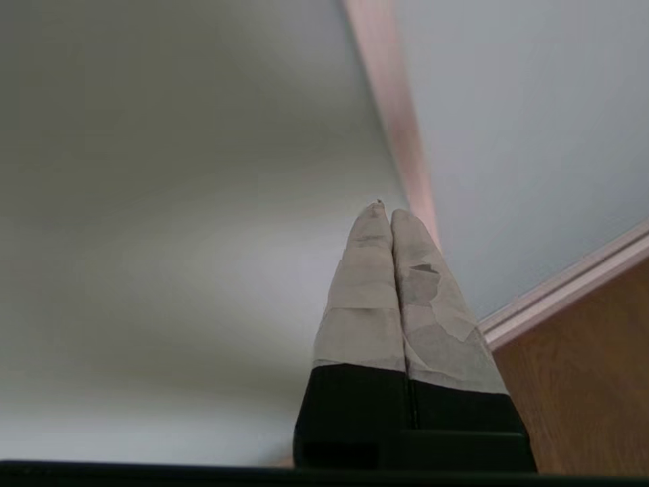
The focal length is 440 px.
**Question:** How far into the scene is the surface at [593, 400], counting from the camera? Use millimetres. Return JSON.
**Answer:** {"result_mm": 830}

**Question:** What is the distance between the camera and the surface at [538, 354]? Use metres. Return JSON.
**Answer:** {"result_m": 0.891}

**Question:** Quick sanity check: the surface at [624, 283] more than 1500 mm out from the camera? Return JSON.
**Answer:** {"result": false}

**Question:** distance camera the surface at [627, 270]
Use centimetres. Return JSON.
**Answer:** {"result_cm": 90.4}

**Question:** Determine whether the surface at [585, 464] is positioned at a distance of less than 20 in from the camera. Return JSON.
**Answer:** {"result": false}

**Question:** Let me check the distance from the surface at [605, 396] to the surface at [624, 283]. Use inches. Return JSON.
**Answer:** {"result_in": 9.8}

